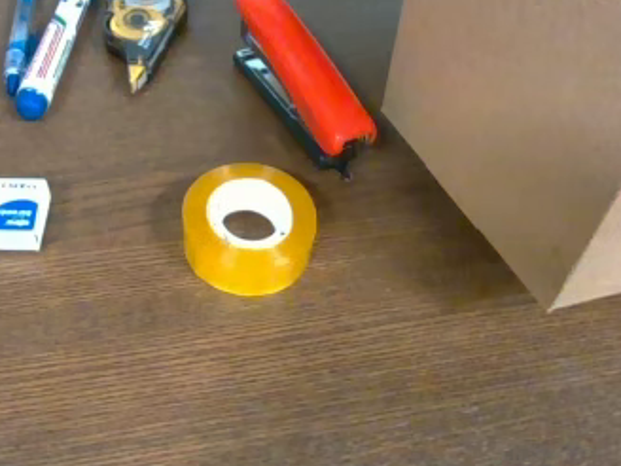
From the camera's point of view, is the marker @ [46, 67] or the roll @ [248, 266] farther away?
marker
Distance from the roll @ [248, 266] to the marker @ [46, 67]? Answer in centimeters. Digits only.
15.1
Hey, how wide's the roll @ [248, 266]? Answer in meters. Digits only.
0.051
